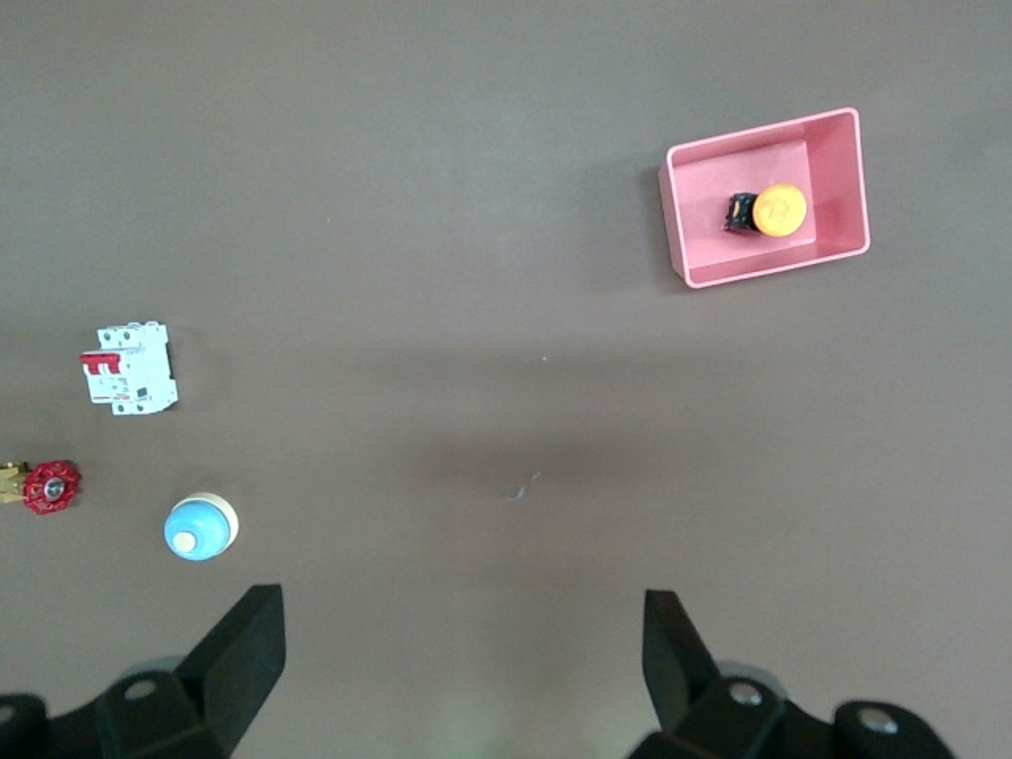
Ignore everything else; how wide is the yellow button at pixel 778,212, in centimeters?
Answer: 3.9 cm
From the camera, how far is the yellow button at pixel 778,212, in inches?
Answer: 18.0 in
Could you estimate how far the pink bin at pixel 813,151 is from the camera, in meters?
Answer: 0.514 m
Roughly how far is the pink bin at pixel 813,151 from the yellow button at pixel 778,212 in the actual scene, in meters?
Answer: 0.105 m
